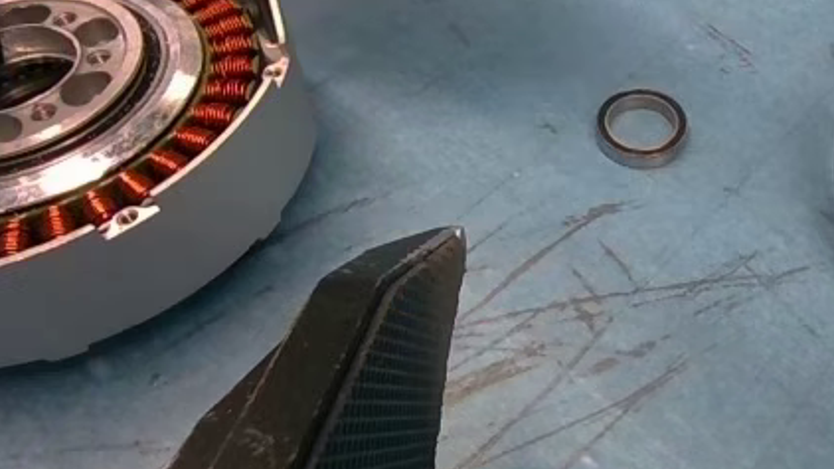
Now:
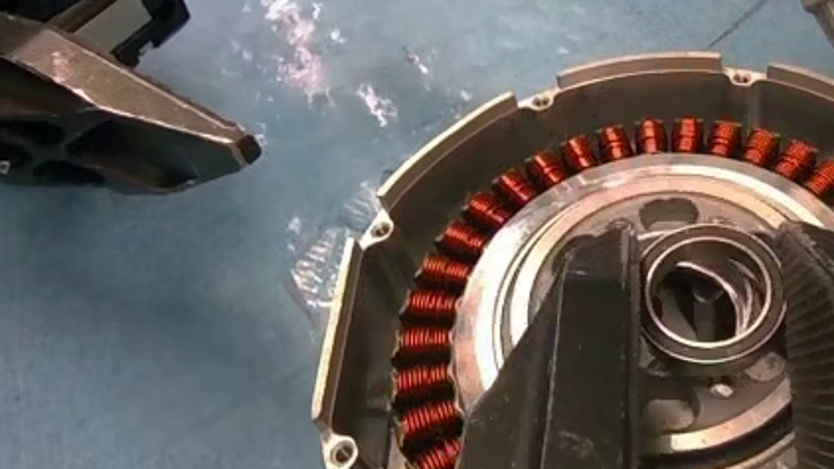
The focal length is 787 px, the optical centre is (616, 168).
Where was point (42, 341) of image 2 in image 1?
out of view
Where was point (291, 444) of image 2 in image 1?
out of view
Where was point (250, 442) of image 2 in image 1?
out of view
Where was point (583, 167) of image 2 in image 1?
out of view
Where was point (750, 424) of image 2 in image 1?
[53, 127]
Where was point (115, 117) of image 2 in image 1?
out of view
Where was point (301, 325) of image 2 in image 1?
out of view
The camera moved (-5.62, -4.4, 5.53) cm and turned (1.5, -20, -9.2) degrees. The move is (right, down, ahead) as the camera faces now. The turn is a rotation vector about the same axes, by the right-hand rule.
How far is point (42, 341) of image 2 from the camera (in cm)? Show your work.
Match in image 1: out of view, so can't triangulate
Depth ≈ 15.4 cm
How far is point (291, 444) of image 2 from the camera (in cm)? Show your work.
Match in image 1: out of view, so can't triangulate
Depth ≈ 13.4 cm
